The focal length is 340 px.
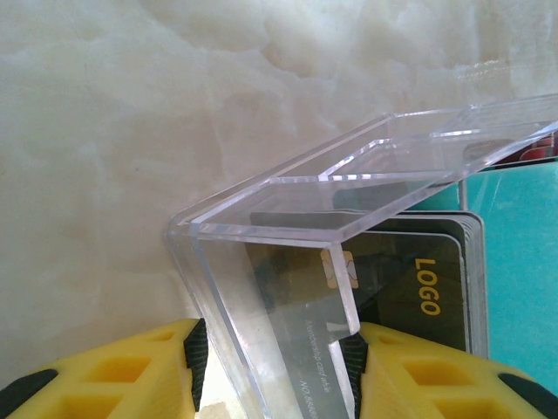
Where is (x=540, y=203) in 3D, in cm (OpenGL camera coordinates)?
(6.4, 0.2, -8.1)

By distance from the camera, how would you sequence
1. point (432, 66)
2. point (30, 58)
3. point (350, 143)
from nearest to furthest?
1. point (30, 58)
2. point (350, 143)
3. point (432, 66)

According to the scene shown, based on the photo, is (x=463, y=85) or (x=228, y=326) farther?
(x=463, y=85)

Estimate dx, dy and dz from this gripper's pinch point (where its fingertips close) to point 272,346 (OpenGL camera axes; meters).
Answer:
(-0.001, -0.012, -0.025)

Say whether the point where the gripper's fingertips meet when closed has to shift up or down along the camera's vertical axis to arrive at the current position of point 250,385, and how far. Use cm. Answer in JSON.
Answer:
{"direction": "down", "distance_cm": 2.5}

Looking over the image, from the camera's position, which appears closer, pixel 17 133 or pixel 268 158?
pixel 17 133

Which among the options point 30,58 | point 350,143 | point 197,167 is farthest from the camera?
point 350,143

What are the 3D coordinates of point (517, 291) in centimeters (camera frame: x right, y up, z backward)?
(6.7, -2.2, -9.3)

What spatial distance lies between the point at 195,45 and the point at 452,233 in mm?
76

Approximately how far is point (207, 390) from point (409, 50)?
0.144m

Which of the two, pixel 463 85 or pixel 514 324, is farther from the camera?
pixel 463 85

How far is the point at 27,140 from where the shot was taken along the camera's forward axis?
0.071 metres

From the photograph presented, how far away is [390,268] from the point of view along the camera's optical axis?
0.082m

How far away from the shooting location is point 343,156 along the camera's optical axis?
0.117 m

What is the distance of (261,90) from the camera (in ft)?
0.330

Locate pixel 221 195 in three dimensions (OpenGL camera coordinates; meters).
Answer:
(-0.015, 0.005, -0.099)

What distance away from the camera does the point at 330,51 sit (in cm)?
11.2

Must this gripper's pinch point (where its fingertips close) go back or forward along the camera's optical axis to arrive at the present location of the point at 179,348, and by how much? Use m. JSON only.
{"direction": "back", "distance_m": 0.021}

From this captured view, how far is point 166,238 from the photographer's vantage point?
0.092 metres

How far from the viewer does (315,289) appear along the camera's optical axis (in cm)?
8.6

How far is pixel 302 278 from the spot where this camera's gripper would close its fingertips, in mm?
19

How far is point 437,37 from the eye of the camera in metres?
0.143

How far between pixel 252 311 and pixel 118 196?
55 mm

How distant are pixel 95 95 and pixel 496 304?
118 millimetres

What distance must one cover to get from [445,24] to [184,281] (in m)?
0.147

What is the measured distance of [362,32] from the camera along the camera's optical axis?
0.389 feet
